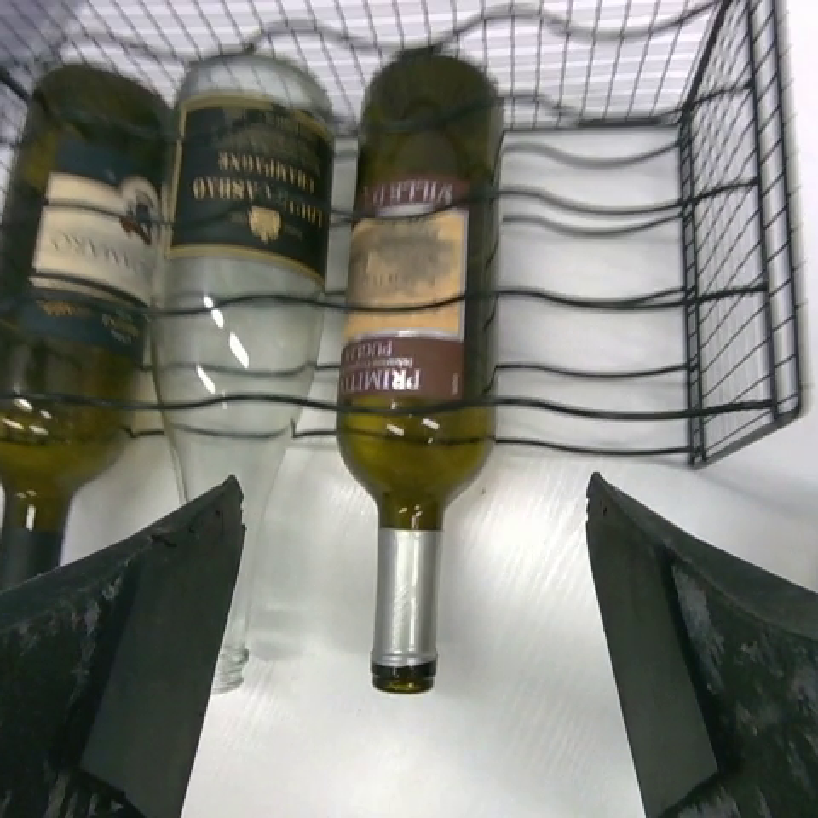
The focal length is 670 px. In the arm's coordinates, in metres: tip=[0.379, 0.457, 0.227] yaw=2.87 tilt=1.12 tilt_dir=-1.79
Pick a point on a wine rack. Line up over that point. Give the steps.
Wine rack: pixel (650, 103)
Going straight down, the gripper lands at: (473, 547)
Gap right in the image ≈ 0.107 m
Gap up in the image ≈ 0.248 m
Image right, in the arm's axes = (cos(yaw), sin(yaw)) = (cos(2.87), sin(2.87)) = (-0.963, 0.268)
Image up, in the arm's axes = (-sin(yaw), cos(yaw)) = (-0.268, -0.963)
Move = gap right · image right + gap up · image up = 0.107 · (-0.963, 0.268) + 0.248 · (-0.268, -0.963) = (-0.170, -0.210) m
New position = tip + move = (0.379, 0.457) + (-0.170, -0.210) = (0.209, 0.247) m
Length of the move = √((-0.170)² + (-0.210)²) = 0.270 m
Lined up before the move (within 0.02 m)? 0.270 ≥ 0.02, so no
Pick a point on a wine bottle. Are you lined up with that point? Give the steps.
Wine bottle: pixel (249, 179)
Going straight down, the gripper lands at: (473, 547)
Gap right in the image ≈ -0.093 m
Gap up in the image ≈ 0.160 m
Image right, in the arm's axes = (cos(yaw), sin(yaw)) = (cos(2.87), sin(2.87)) = (-0.963, 0.268)
Image up, in the arm's axes = (-sin(yaw), cos(yaw)) = (-0.268, -0.963)
Move = gap right · image right + gap up · image up = -0.093 · (-0.963, 0.268) + 0.160 · (-0.268, -0.963) = (0.047, -0.179) m
New position = tip + move = (0.379, 0.457) + (0.047, -0.179) = (0.426, 0.278) m
Length of the move = √(0.047² + (-0.179)²) = 0.185 m
Lined up (within 0.02 m)? 0.185 ≥ 0.02, so no
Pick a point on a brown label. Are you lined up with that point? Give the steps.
Brown label: pixel (408, 263)
Going straight down, the gripper lands at: (473, 547)
Gap right in the image ≈ -0.021 m
Gap up in the image ≈ 0.116 m
Image right, in the arm's axes = (cos(yaw), sin(yaw)) = (cos(2.87), sin(2.87)) = (-0.963, 0.268)
Image up, in the arm's axes = (-sin(yaw), cos(yaw)) = (-0.268, -0.963)
Move = gap right · image right + gap up · image up = -0.021 · (-0.963, 0.268) + 0.116 · (-0.268, -0.963) = (-0.011, -0.117) m
New position = tip + move = (0.379, 0.457) + (-0.011, -0.117) = (0.368, 0.340) m
Length of the move = √((-0.011)² + (-0.117)²) = 0.118 m
Lined up (within 0.02 m)? 0.118 ≥ 0.02, so no
